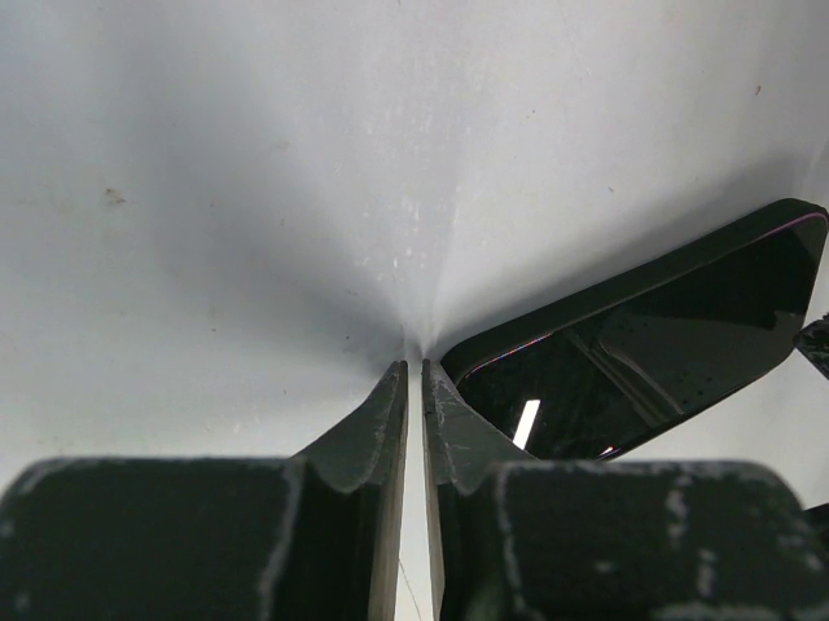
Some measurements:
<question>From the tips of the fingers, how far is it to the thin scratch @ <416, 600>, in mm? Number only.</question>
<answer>112</answer>
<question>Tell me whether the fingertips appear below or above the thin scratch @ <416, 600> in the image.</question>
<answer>above</answer>
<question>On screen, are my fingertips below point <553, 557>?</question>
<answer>no</answer>
